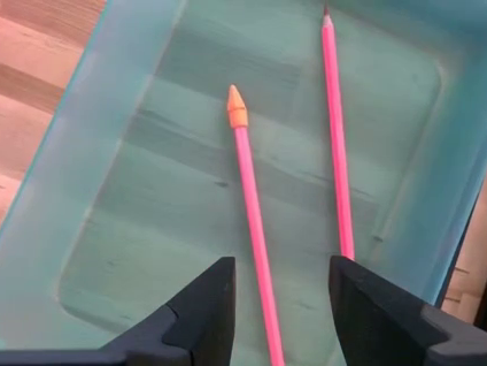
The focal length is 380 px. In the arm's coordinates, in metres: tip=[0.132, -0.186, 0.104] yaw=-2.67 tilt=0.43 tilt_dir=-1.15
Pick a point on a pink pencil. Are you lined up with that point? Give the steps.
Pink pencil: at (327, 30)
Going straight down, the gripper lands at: (264, 252)
Offset right in the image ≈ 0.039 m
Offset up in the image ≈ 0.138 m
Image right, in the arm's axes = (cos(yaw), sin(yaw)) = (cos(-2.67), sin(-2.67)) = (-0.891, -0.454)
Image up, in the arm's axes = (-sin(yaw), cos(yaw)) = (0.454, -0.891)
Move = offset right · image right + offset up · image up = 0.039 · (-0.891, -0.454) + 0.138 · (0.454, -0.891) = (0.028, -0.141) m
New position = tip + move = (0.132, -0.186) + (0.028, -0.141) = (0.160, -0.327) m
Distance to move = √(0.028² + (-0.141)²) = 0.144 m
Lined up (within 0.02 m)? 0.144 ≥ 0.02, so no
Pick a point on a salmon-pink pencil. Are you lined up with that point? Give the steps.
Salmon-pink pencil: at (236, 104)
Going straight down, the gripper lands at: (264, 252)
Offset right in the image ≈ -0.018 m
Offset up in the image ≈ 0.089 m
Image right, in the arm's axes = (cos(yaw), sin(yaw)) = (cos(-2.67), sin(-2.67)) = (-0.891, -0.454)
Image up, in the arm's axes = (-sin(yaw), cos(yaw)) = (0.454, -0.891)
Move = offset right · image right + offset up · image up = -0.018 · (-0.891, -0.454) + 0.089 · (0.454, -0.891) = (0.056, -0.071) m
New position = tip + move = (0.132, -0.186) + (0.056, -0.071) = (0.188, -0.257) m
Distance to move = √(0.056² + (-0.071)²) = 0.090 m
Lined up (within 0.02 m)? 0.090 ≥ 0.02, so no
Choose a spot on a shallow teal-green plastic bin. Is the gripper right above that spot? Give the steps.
Shallow teal-green plastic bin: at (125, 218)
Going straight down, the gripper lands at: (264, 252)
Offset right in the image ≈ -0.084 m
Offset up in the image ≈ 0.020 m
Image right, in the arm's axes = (cos(yaw), sin(yaw)) = (cos(-2.67), sin(-2.67)) = (-0.891, -0.454)
Image up, in the arm's axes = (-sin(yaw), cos(yaw)) = (0.454, -0.891)
Move = offset right · image right + offset up · image up = -0.084 · (-0.891, -0.454) + 0.020 · (0.454, -0.891) = (0.084, 0.020) m
New position = tip + move = (0.132, -0.186) + (0.084, 0.020) = (0.216, -0.166) m
Distance to move = √(0.084² + 0.020²) = 0.086 m
Lined up (within 0.02 m)? 0.086 ≥ 0.02, so no
